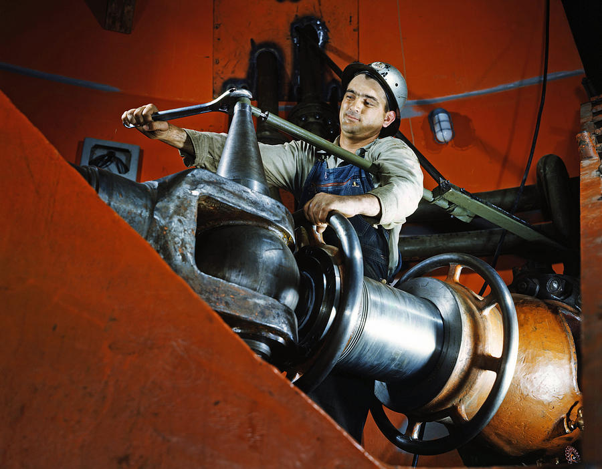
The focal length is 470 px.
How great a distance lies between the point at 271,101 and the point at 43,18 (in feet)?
4.02

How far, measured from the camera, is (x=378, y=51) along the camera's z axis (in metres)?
2.86

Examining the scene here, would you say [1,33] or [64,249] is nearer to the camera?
[64,249]

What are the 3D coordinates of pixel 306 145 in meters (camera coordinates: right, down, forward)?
(0.02, -0.37, 1.93)

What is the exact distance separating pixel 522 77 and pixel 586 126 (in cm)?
92

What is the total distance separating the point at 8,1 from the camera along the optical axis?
2324 mm

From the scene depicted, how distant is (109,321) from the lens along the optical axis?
0.45 m

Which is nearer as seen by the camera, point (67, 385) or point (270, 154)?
point (67, 385)

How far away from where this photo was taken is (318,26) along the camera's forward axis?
292 centimetres

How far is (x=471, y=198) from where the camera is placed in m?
2.16

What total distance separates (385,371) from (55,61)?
2263 millimetres

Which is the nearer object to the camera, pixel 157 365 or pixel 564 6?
pixel 157 365

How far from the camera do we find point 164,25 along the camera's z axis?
2670 millimetres

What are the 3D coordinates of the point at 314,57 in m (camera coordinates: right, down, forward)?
(0.08, -1.06, 2.80)

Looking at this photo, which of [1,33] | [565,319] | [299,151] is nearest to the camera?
[565,319]

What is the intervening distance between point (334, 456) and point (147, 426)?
0.59ft

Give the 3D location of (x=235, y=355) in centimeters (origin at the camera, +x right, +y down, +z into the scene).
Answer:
(-7, 12, 47)

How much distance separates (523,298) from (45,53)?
8.21 ft

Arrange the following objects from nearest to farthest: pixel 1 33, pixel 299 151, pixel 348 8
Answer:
pixel 299 151
pixel 1 33
pixel 348 8

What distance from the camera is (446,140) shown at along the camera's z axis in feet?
8.85

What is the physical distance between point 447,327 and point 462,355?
0.09m

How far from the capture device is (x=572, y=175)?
2498 millimetres

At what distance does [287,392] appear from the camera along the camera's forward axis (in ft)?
1.53
